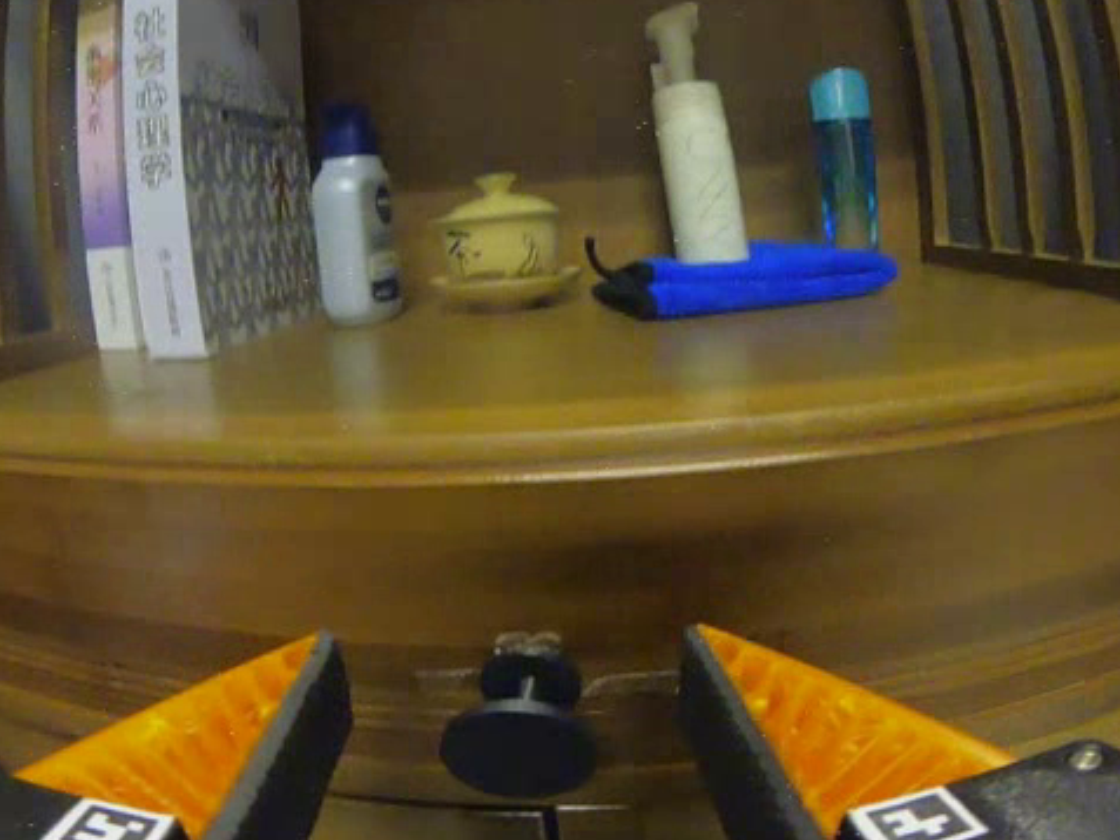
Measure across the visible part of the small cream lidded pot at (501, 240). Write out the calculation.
Actual size ≈ 6.7 cm
Edge pixels: (437, 240), (562, 240)
Size in pixels = 562 - 437 = 125 px
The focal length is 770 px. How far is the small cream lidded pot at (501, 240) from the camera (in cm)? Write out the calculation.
Distance from the camera = focal length × actual size / size in pixels = 770 × 6.7 / 125 = 41.3 cm
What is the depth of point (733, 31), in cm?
48.9
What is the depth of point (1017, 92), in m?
0.329
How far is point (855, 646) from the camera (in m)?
0.182
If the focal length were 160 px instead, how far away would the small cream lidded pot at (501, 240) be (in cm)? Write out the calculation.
Distance from the camera = focal length × actual size / size in pixels = 160 × 6.7 / 125 = 8.6 cm
